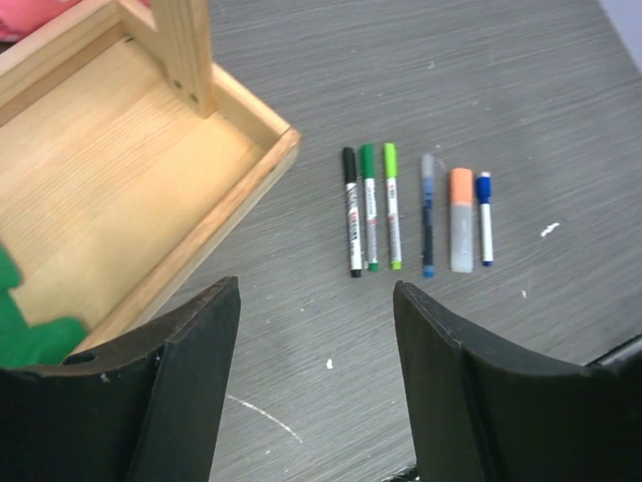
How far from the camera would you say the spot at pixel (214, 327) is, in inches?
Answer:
around 4.4 inches
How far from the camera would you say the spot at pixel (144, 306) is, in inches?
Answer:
around 12.1 inches
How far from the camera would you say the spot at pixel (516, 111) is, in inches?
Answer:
around 19.7 inches
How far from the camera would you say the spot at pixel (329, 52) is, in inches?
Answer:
around 18.2 inches
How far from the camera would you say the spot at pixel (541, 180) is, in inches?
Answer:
around 19.0 inches
